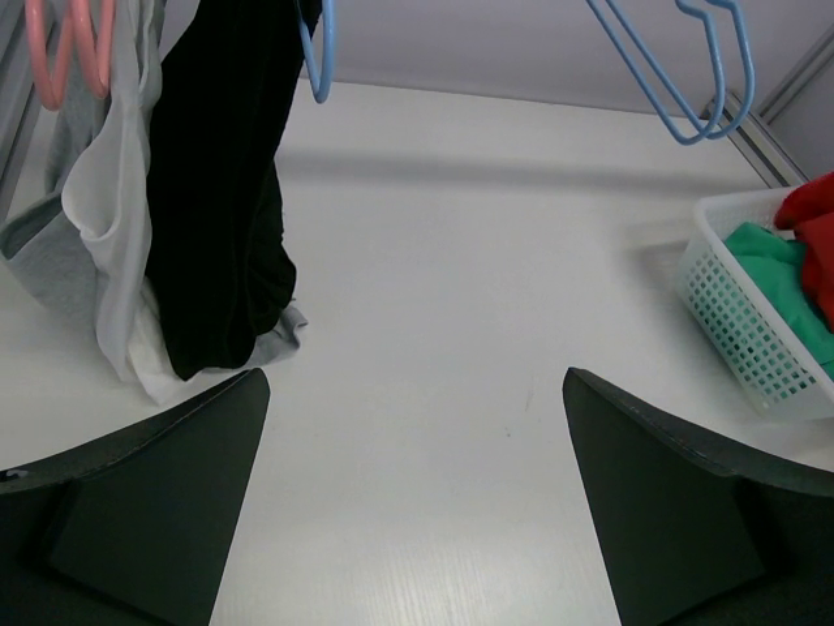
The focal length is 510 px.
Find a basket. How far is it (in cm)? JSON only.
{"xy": [786, 384], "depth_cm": 48.0}
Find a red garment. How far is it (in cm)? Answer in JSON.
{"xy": [805, 211], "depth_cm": 55.2}
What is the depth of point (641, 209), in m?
0.68
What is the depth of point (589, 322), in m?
0.55
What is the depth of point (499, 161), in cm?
66.5
